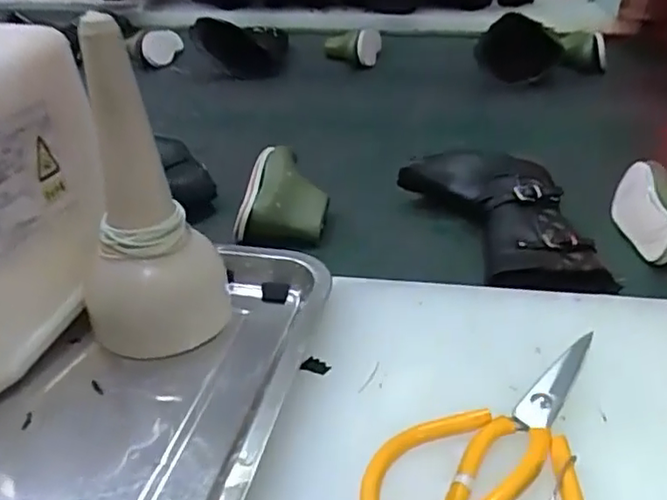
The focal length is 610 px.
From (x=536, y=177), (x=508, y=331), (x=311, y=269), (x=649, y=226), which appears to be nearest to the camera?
(x=508, y=331)

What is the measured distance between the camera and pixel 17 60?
370 millimetres

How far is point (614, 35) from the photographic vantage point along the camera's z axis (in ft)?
3.58

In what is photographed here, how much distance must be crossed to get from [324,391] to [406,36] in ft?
2.99

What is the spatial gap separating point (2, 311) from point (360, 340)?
8.19 inches

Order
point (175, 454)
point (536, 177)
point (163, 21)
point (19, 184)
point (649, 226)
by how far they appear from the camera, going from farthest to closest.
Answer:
point (163, 21)
point (536, 177)
point (649, 226)
point (19, 184)
point (175, 454)

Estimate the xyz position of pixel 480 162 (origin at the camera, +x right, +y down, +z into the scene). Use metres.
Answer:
(0.144, -0.085, 0.591)

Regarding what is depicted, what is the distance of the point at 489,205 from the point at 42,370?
0.39 metres

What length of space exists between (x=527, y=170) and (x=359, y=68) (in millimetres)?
487

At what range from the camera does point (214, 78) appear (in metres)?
0.97

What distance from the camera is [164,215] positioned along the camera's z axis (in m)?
0.38

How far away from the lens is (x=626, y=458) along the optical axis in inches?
12.31

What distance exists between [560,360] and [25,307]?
12.35 inches

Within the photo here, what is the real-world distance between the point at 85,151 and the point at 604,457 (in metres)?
0.36

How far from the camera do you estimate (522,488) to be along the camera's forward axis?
0.29 m

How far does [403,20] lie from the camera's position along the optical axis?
1.06 metres

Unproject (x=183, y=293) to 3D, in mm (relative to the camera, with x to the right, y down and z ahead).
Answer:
(-94, 28, 387)

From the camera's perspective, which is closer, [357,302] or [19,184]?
[19,184]

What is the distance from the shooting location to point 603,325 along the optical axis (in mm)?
391

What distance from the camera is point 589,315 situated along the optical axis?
40.1cm

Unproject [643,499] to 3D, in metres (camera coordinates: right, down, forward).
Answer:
(0.158, 0.127, 0.299)

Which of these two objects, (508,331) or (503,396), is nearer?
(503,396)

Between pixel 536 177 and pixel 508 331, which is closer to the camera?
pixel 508 331
